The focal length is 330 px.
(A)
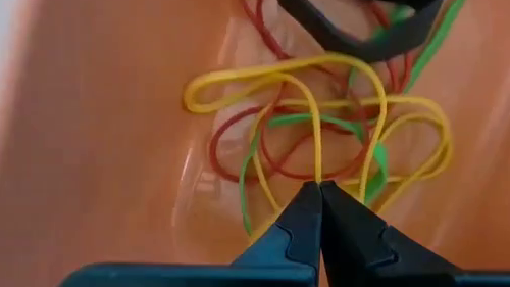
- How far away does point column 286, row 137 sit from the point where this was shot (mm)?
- roughly 128 mm
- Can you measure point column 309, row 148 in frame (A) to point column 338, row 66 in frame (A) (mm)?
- roughly 33 mm
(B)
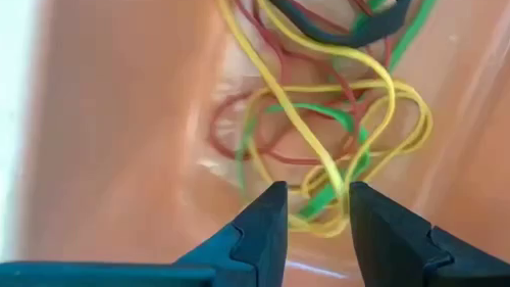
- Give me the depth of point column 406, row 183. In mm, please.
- roughly 144 mm
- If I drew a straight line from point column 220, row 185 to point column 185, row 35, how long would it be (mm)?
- roughly 66 mm
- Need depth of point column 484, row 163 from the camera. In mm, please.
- roughly 126 mm
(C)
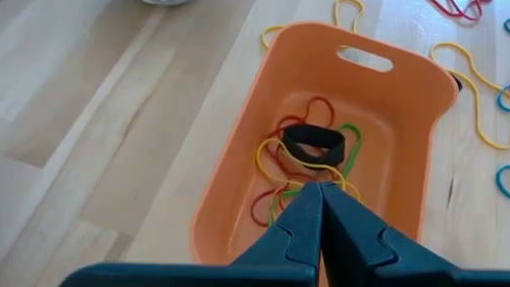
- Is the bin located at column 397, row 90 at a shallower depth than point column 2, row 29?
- yes
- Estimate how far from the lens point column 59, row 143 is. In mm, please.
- roughly 284 mm
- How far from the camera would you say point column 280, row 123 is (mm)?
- roughly 301 mm
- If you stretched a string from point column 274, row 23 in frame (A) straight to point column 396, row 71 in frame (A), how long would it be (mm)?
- roughly 49 mm
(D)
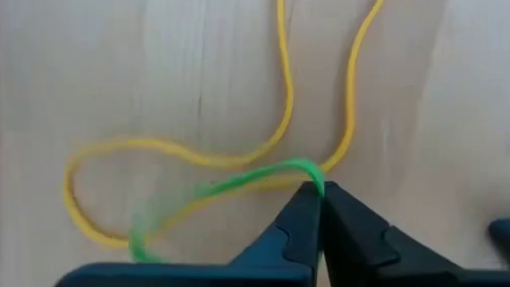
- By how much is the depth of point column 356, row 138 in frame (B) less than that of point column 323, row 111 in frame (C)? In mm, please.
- 175 mm
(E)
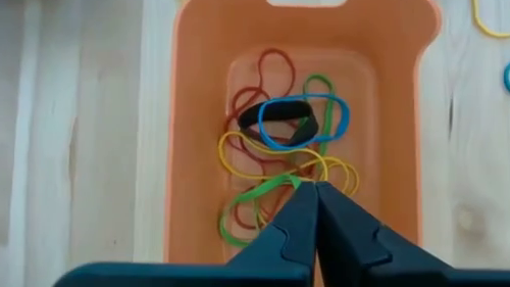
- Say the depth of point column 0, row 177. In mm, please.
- roughly 260 mm
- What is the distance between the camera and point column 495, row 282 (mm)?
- roughly 32 mm
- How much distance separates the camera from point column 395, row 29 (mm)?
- roughly 199 mm
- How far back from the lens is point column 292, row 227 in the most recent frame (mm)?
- roughly 73 mm
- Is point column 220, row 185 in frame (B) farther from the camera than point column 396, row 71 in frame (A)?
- yes
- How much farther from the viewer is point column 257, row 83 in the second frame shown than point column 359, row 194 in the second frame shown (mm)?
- roughly 45 mm
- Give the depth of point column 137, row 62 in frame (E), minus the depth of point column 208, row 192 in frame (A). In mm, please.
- 128 mm
